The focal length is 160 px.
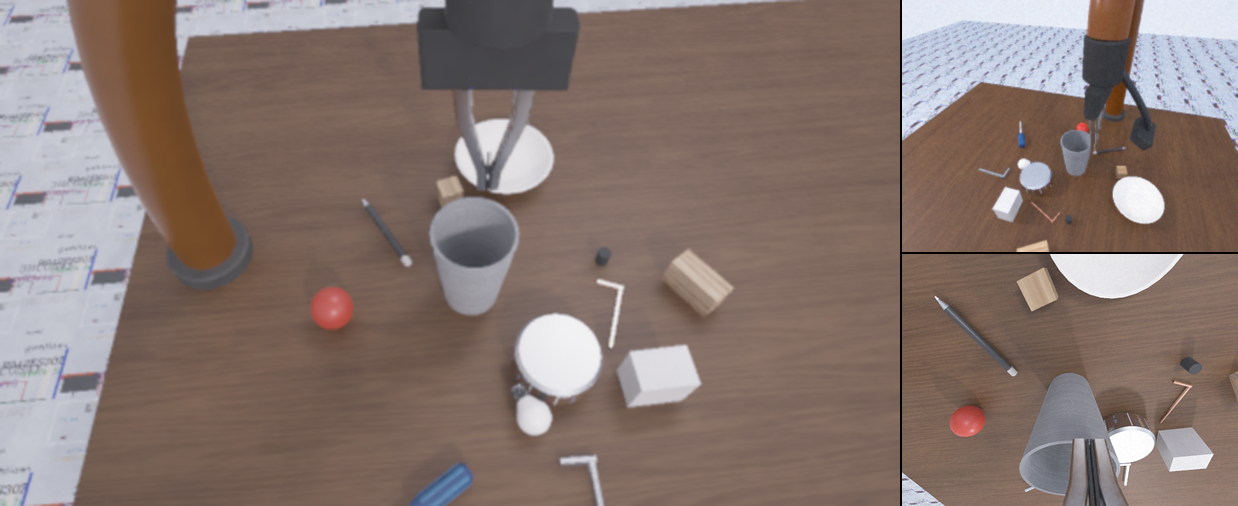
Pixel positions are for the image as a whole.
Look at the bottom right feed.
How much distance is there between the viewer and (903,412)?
0.827 feet

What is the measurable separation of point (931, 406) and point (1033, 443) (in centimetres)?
21.7

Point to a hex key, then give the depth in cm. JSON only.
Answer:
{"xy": [1178, 399], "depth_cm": 23.6}

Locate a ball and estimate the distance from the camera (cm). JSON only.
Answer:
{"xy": [967, 421], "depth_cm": 21.4}

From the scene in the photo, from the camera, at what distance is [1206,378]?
22.0cm

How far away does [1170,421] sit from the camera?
0.866 feet

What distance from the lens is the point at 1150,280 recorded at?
140 mm

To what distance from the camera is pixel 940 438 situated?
0.937ft

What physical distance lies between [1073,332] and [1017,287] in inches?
2.79

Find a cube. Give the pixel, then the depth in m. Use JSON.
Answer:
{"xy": [1038, 289], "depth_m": 0.141}

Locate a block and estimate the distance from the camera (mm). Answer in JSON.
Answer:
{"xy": [1183, 449], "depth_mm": 243}

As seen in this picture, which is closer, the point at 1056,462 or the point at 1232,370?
the point at 1056,462

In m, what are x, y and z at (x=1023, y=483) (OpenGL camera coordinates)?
(-0.106, -0.235, -0.371)

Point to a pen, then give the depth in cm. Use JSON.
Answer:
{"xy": [977, 337], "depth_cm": 18.1}

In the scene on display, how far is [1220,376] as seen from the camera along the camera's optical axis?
21.9 centimetres

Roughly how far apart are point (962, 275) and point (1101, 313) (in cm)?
14.1

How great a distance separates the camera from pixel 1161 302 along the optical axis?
170 millimetres

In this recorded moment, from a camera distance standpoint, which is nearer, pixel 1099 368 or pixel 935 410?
pixel 1099 368

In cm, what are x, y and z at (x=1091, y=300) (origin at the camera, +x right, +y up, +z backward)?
(2.2, 8.2, -16.9)

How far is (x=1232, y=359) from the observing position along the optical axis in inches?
8.08

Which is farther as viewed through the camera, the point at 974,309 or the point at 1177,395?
the point at 1177,395

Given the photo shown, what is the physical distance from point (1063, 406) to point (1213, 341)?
19.3 cm

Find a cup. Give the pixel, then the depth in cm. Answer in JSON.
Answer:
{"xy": [1060, 426], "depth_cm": 12.6}
